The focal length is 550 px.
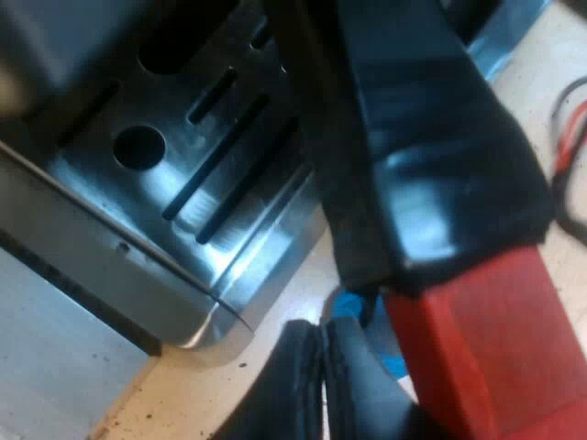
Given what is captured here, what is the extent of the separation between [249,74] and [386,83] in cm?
15.6

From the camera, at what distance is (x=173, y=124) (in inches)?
8.55

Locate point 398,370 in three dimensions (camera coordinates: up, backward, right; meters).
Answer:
(-0.055, -0.224, 0.039)

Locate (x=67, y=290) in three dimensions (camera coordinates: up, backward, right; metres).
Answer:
(-0.020, -0.204, -0.085)

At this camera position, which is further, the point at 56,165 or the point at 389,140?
the point at 56,165

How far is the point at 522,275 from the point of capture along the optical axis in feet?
0.248

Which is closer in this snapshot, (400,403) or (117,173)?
(400,403)

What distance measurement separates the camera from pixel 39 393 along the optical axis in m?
0.195

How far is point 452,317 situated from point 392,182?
0.064ft

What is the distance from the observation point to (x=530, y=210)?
0.249ft

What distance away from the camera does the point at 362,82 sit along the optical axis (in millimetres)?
80

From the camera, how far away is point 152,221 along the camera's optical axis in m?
0.207

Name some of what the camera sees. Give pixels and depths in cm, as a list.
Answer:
- handle (440,165): 7.5 cm
- pale worktop (275,312): 26.0 cm

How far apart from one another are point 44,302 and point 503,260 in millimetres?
174

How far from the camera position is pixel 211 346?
211mm

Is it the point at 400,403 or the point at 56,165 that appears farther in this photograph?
the point at 56,165

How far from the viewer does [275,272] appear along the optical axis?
0.222m
